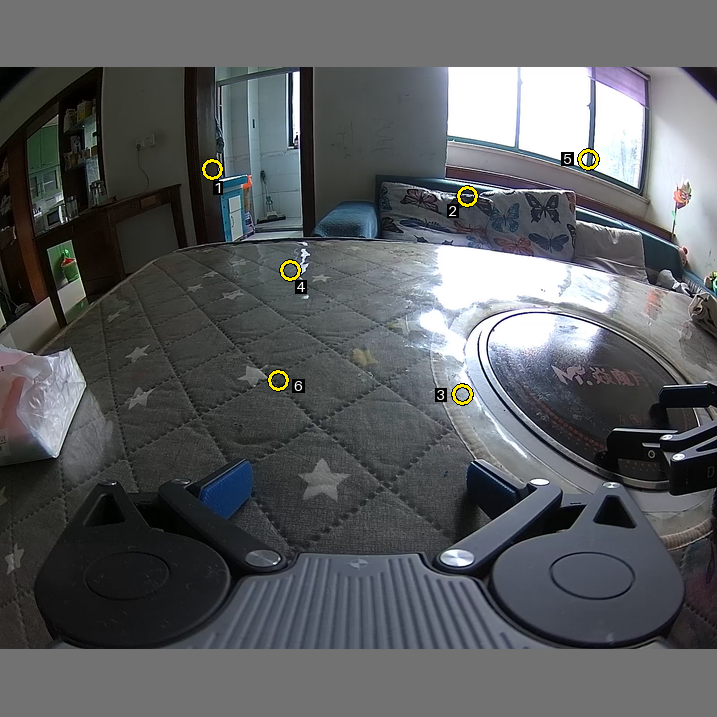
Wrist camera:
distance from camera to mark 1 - 188 centimetres
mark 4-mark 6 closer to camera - mark 6
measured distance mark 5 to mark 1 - 312 centimetres
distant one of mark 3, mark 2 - mark 2
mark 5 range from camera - 192 centimetres
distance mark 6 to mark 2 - 176 centimetres
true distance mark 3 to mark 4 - 29 centimetres
